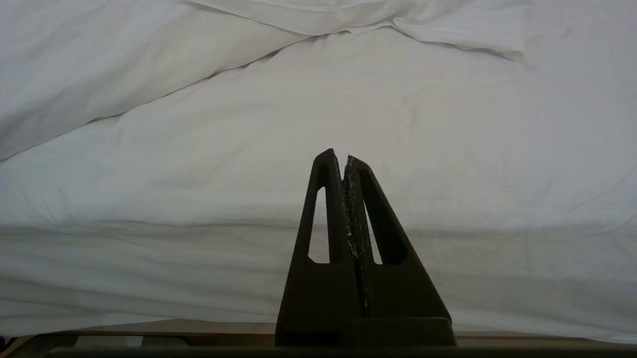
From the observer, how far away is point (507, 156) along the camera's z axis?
0.929 feet

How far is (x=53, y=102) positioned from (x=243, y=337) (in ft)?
1.15

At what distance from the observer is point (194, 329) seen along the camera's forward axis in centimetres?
43.0

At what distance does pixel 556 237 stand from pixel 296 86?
271 millimetres

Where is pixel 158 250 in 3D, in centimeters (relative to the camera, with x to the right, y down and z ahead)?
(-15.4, 6.6, 30.3)

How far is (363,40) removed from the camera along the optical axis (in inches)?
14.93

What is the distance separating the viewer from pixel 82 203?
0.889 ft

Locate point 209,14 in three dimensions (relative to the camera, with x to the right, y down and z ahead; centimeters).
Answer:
(-11.4, -17.0, 32.7)

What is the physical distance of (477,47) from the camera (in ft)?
1.20

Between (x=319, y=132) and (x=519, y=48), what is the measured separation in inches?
9.93

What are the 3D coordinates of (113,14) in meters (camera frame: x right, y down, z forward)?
(-0.194, -0.156, 0.299)

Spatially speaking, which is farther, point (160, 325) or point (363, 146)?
point (160, 325)

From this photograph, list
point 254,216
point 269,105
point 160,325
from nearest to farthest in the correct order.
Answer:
point 254,216, point 269,105, point 160,325

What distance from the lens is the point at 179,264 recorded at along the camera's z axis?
12.35 inches

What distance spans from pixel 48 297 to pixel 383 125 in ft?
1.41

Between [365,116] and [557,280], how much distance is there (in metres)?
0.24

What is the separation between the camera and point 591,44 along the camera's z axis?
0.39m

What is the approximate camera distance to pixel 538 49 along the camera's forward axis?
14.95 inches

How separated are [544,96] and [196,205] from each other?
0.35 m

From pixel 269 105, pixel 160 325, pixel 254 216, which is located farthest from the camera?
pixel 160 325

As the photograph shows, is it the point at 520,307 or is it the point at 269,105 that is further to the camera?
the point at 520,307

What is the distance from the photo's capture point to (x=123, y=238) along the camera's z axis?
0.967 feet
